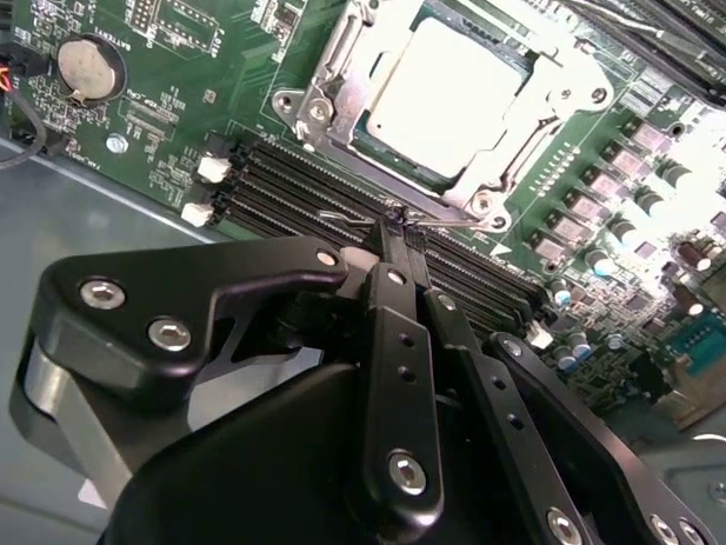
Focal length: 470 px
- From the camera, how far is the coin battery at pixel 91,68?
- 160 mm
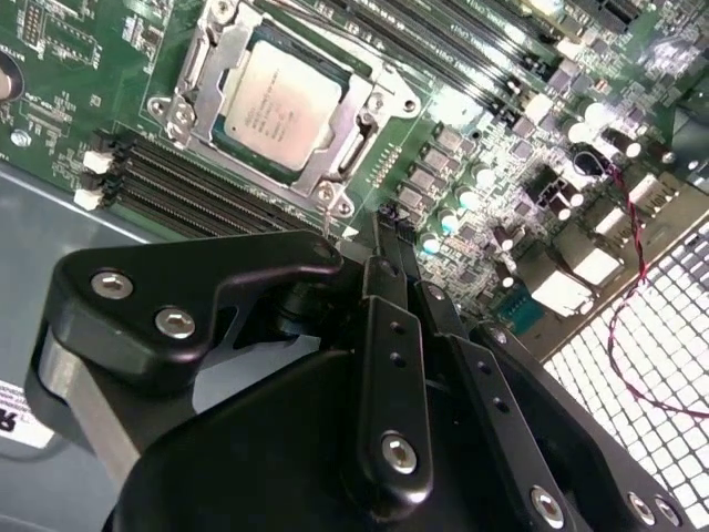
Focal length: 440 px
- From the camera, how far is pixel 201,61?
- 175 mm
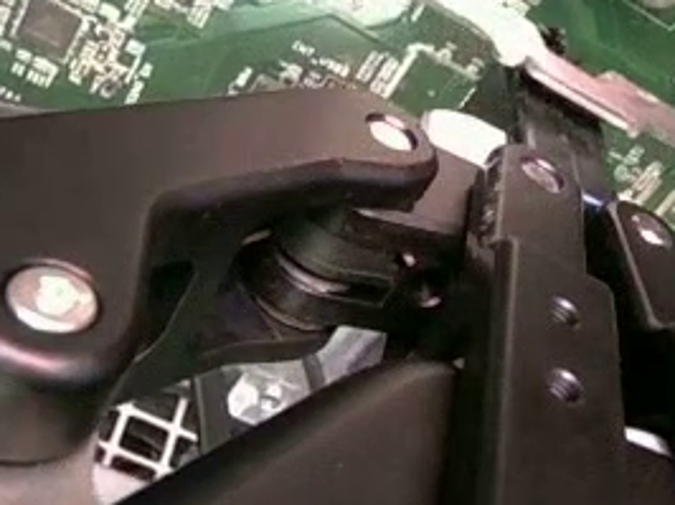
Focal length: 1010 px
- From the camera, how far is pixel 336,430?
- 79 mm
